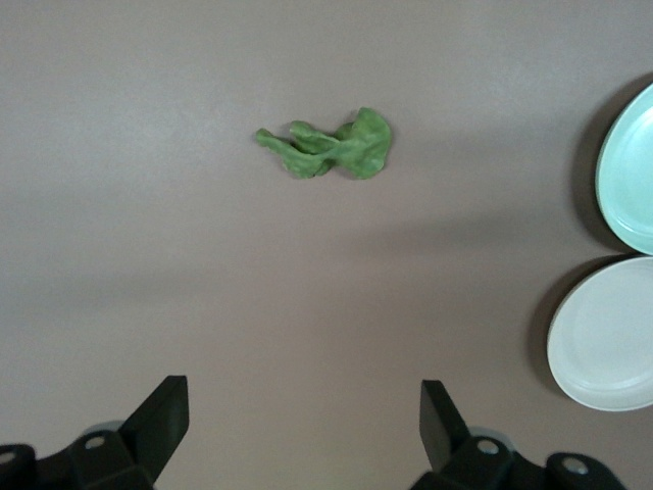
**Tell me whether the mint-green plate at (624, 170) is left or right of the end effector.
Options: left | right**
right

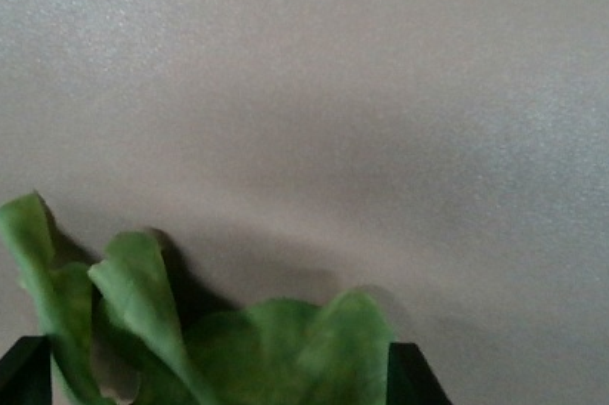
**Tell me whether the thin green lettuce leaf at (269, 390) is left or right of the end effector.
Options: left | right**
right

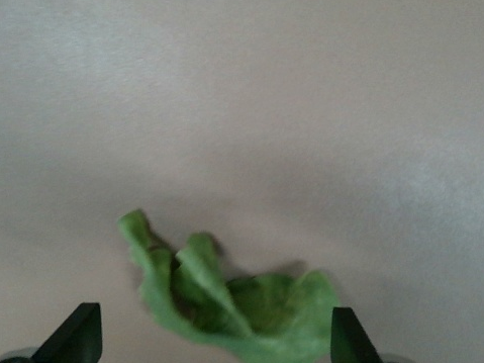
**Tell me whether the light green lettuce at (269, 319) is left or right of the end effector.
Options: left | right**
right

